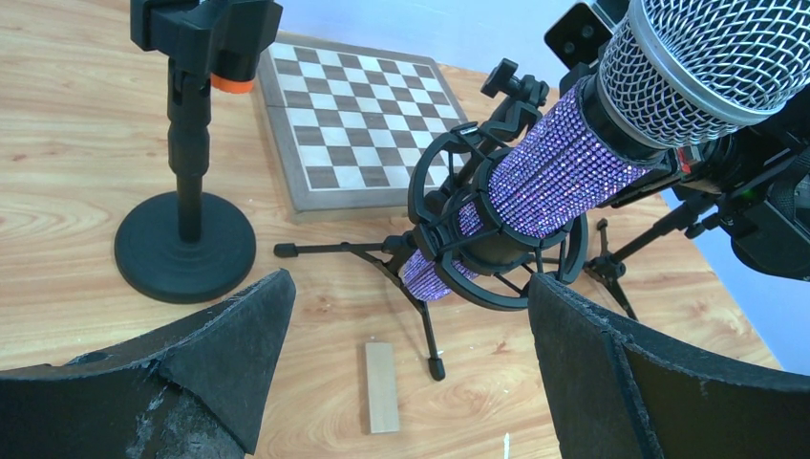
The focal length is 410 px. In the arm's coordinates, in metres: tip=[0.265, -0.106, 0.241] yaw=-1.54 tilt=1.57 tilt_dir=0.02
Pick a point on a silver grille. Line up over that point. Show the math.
Silver grille: pixel (743, 53)
Where the gripper would land: (296, 430)
Gap right in the picture: about 0.077 m
Gap up in the picture: about 0.048 m
Picture right, in the arm's axes = (cos(yaw), sin(yaw)) = (cos(-1.54), sin(-1.54)) = (0.031, -1.000)
Picture up, in the arm's axes = (-sin(yaw), cos(yaw)) = (1.000, 0.031)
Move = gap right * picture right + gap up * picture up = 0.077 * (0.031, -1.000) + 0.048 * (1.000, 0.031) = (0.050, -0.076) m
Target = tip + move = (0.265, -0.106) + (0.050, -0.076) = (0.315, -0.182) m
Distance to move = sqrt(0.050^2 + (-0.076)^2) = 0.091 m
Lined up before moving (within 0.02 m)? 0.091 >= 0.02, so no
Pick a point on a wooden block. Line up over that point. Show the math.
Wooden block: pixel (380, 372)
Where the gripper would land: (296, 430)
Gap right in the picture: about 0.063 m
Gap up in the picture: about 0.050 m
Picture right, in the arm's axes = (cos(yaw), sin(yaw)) = (cos(-1.54), sin(-1.54)) = (0.031, -1.000)
Picture up, in the arm's axes = (-sin(yaw), cos(yaw)) = (1.000, 0.031)
Move = gap right * picture right + gap up * picture up = 0.063 * (0.031, -1.000) + 0.050 * (1.000, 0.031) = (0.052, -0.061) m
Target = tip + move = (0.265, -0.106) + (0.052, -0.061) = (0.317, -0.167) m
Distance to move = sqrt(0.052^2 + (-0.061)^2) = 0.080 m
Lined up before moving (within 0.02 m)? 0.080 >= 0.02, so no
